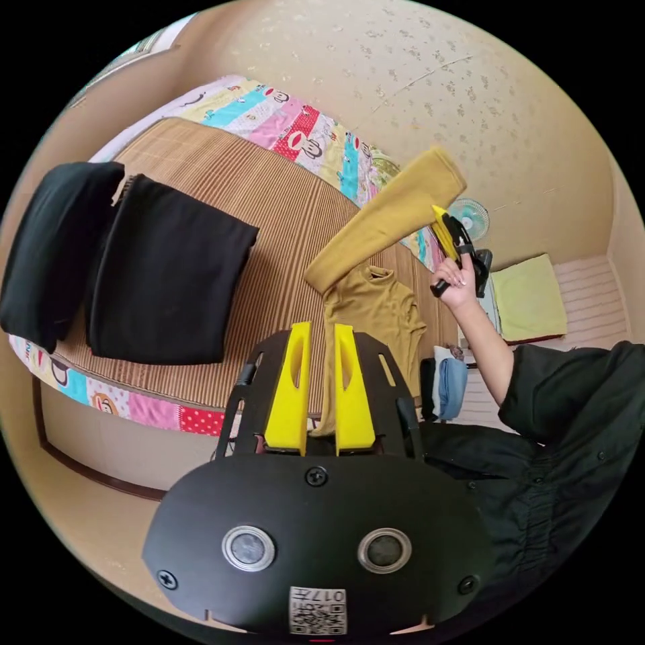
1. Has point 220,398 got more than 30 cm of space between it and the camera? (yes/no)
yes
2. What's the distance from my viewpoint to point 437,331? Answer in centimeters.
Its depth is about 118.8 cm.
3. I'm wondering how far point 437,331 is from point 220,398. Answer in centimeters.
About 132.0 cm apart.
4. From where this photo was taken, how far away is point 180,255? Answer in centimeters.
Close to 28.5 cm.
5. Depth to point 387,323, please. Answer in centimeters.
The depth is 83.3 cm.
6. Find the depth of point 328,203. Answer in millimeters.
About 723 mm.
